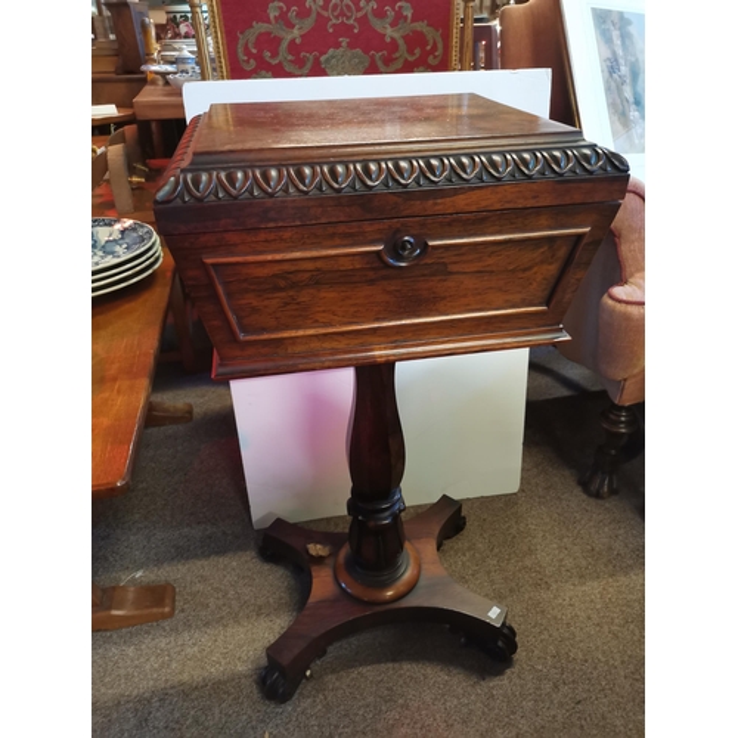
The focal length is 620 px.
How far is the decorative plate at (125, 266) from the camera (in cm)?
102.0
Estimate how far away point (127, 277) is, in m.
1.02
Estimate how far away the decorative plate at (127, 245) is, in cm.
107.2
